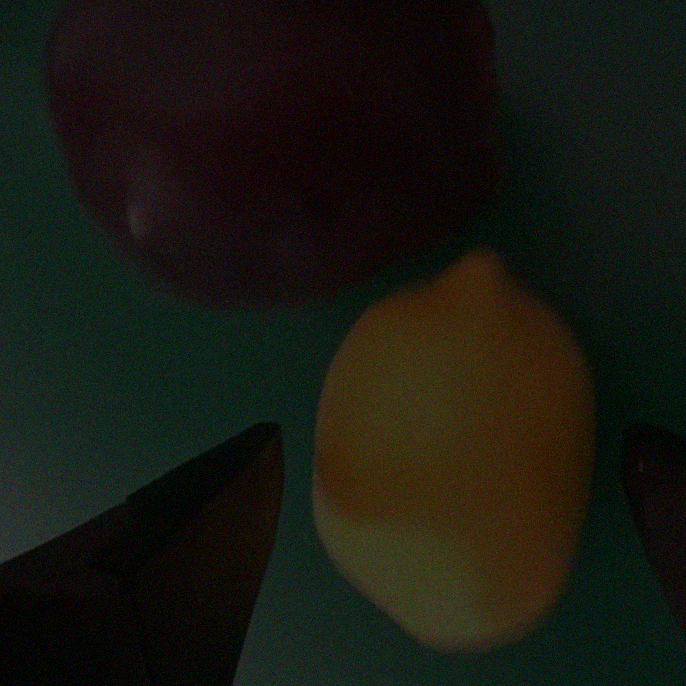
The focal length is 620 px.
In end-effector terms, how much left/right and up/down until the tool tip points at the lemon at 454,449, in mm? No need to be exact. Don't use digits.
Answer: Three millimetres left / twelve millimetres up.
